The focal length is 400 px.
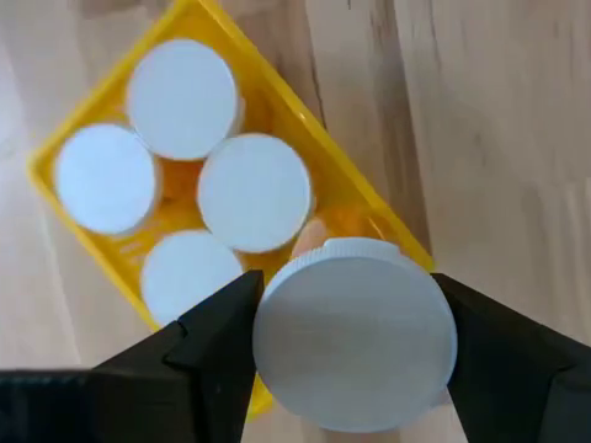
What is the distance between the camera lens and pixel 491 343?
0.238 ft

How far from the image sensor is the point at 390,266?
7.9 centimetres

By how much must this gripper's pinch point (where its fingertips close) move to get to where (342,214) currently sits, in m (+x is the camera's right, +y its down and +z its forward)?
(0.002, -0.022, 0.037)

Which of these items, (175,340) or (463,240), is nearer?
(175,340)

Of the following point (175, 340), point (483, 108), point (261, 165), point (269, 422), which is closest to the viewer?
point (175, 340)

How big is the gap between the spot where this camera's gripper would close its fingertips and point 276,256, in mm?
50

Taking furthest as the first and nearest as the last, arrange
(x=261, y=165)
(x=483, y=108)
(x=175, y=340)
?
(x=483, y=108), (x=261, y=165), (x=175, y=340)

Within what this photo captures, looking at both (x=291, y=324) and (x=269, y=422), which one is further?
(x=269, y=422)

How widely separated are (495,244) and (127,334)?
0.215 meters

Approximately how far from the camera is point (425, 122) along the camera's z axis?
0.197 meters

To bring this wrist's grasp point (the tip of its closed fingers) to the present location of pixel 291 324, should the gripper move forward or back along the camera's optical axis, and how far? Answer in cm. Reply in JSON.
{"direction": "back", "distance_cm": 2.5}

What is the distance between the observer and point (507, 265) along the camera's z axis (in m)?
0.197

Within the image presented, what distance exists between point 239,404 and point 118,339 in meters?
0.189

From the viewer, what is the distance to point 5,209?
0.247 meters

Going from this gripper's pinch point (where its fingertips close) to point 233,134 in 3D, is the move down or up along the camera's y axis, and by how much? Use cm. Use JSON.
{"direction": "up", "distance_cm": 5.2}

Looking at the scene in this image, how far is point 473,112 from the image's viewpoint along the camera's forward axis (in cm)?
19.2

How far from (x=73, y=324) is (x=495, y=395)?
0.249 meters

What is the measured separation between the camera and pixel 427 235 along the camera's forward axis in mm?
203

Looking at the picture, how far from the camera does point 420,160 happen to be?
0.653 feet

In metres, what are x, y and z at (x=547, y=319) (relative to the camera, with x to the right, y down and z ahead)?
(0.129, 0.050, 0.196)

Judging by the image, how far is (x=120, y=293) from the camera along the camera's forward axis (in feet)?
0.787

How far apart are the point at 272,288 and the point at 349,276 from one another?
16 mm

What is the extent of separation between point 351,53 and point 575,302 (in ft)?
0.555

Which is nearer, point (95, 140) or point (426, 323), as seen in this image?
point (426, 323)

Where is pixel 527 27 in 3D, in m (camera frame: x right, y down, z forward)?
(0.110, -0.092, 0.183)

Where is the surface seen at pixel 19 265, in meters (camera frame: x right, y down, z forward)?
(-0.169, 0.027, 0.250)
